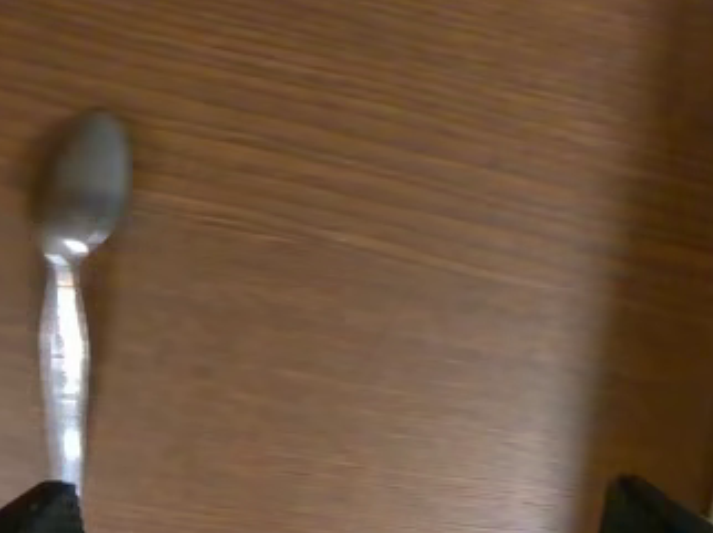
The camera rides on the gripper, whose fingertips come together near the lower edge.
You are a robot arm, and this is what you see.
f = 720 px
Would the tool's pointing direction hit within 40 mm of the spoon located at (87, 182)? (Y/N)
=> N
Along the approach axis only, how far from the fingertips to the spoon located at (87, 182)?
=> 12.8 cm or so.
